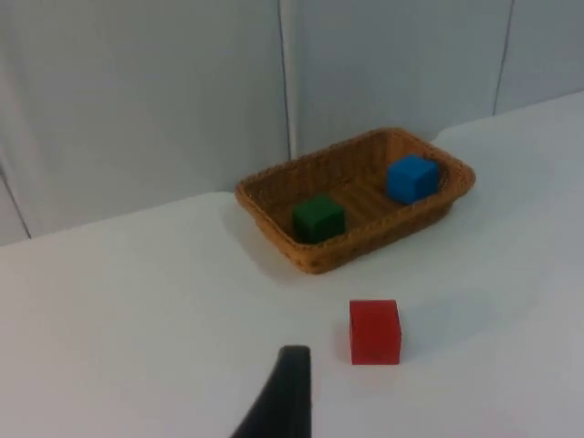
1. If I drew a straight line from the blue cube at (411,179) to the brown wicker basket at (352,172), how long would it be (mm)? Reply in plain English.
It's about 119 millimeters.
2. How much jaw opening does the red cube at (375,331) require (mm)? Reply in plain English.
That'd be about 50 millimeters.
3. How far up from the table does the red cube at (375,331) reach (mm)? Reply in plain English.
It's 50 millimeters tall.
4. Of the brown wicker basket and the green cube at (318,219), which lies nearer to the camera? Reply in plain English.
The green cube is the nearer one.
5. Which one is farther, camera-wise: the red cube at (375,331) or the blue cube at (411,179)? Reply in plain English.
The blue cube is further away.
